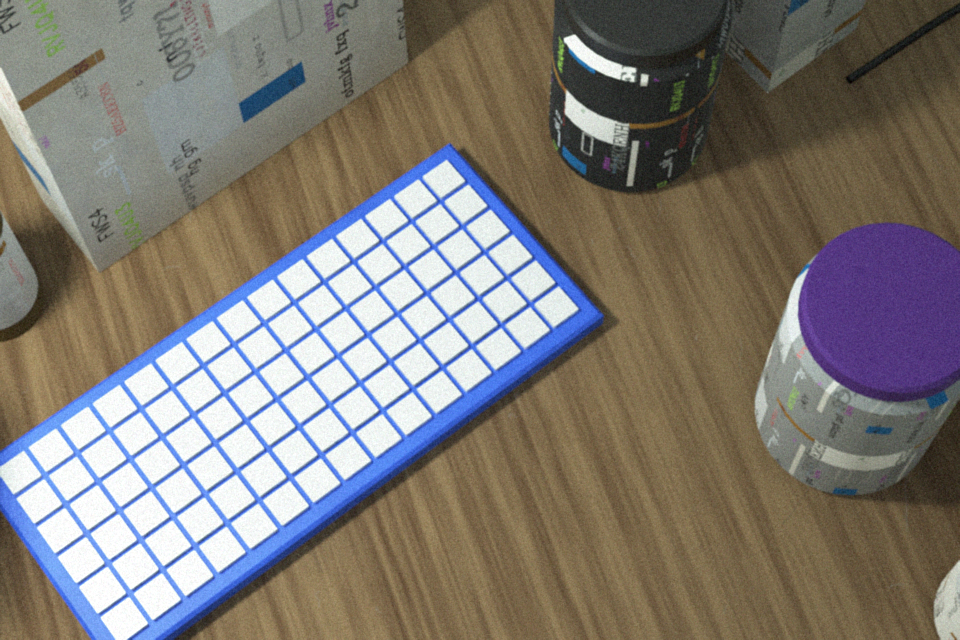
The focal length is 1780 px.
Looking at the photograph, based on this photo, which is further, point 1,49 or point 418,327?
point 418,327

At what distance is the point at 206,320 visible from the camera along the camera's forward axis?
3.017ft

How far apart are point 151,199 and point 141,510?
0.537 feet

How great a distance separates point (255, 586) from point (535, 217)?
24.6 centimetres

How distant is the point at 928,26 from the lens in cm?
99.8

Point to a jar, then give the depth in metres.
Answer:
(864, 359), 0.773 metres

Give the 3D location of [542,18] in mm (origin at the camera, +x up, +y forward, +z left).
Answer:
(170, 1008, -35)

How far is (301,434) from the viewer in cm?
89.0

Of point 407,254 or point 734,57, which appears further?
point 734,57

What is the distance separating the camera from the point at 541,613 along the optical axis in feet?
2.853

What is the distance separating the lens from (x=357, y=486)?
0.882 metres

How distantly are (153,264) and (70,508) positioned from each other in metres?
0.143

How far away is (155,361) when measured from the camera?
911 mm

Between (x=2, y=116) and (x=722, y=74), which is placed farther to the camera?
(x=722, y=74)

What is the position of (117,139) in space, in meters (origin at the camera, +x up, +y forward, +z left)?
(0.087, 0.861, 0.175)

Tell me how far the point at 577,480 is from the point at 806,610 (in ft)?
0.423

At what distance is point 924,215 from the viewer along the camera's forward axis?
955 mm

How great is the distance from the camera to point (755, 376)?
36.17 inches
